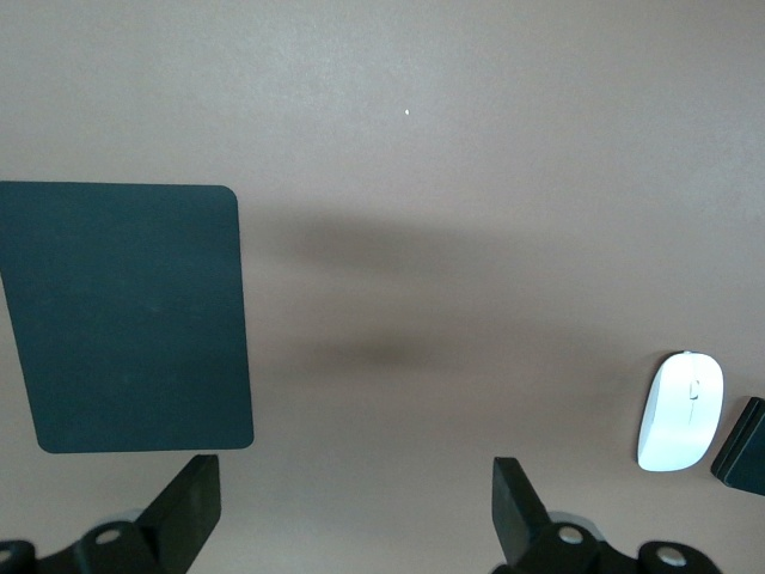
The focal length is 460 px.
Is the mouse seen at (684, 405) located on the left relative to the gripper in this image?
No.
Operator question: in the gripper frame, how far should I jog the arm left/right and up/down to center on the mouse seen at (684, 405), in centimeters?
It's 25.1 cm right and 4.8 cm down.
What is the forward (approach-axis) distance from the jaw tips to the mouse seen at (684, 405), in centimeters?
Around 20.4 cm forward.
